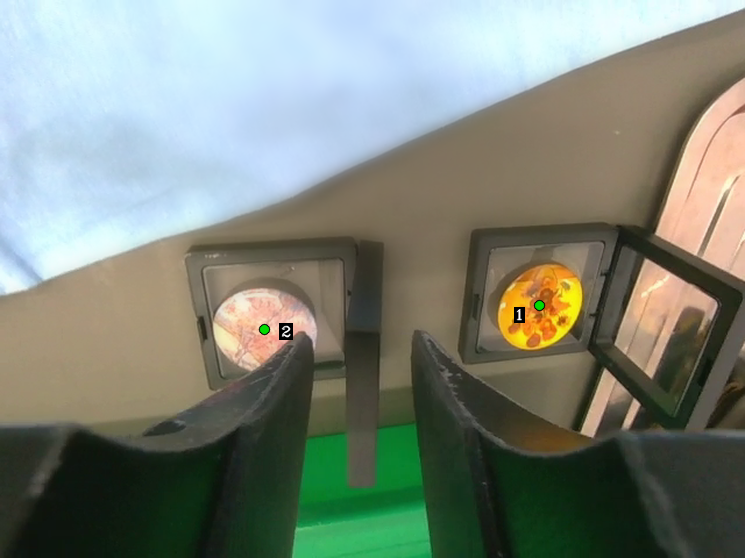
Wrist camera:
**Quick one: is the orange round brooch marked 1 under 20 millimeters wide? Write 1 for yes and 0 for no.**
0

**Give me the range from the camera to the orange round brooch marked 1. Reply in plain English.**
The z-distance from the camera to the orange round brooch marked 1 is 214 millimeters.

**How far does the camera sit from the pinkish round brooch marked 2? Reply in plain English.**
The estimated depth of the pinkish round brooch marked 2 from the camera is 193 millimeters.

